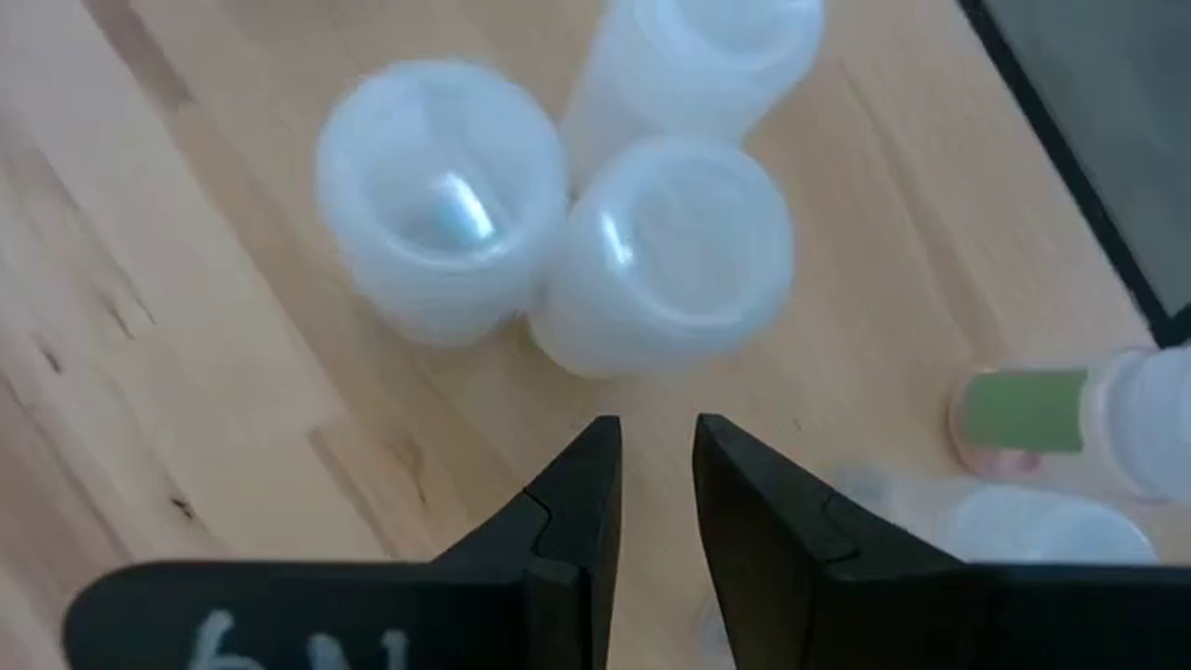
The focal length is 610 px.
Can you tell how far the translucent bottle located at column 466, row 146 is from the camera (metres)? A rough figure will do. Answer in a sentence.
The distance from the camera to the translucent bottle located at column 466, row 146 is 0.08 m.
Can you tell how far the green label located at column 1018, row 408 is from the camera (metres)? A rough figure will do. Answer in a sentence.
The distance from the camera to the green label located at column 1018, row 408 is 0.14 m.
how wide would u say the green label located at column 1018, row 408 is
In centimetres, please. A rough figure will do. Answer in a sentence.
The estimated width of the green label located at column 1018, row 408 is 2 cm.
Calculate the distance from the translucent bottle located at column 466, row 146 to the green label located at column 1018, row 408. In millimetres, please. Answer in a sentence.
Taking depth into account, the translucent bottle located at column 466, row 146 and the green label located at column 1018, row 408 are 141 mm apart.
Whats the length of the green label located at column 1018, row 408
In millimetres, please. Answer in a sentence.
At full length, the green label located at column 1018, row 408 measures close to 27 mm.
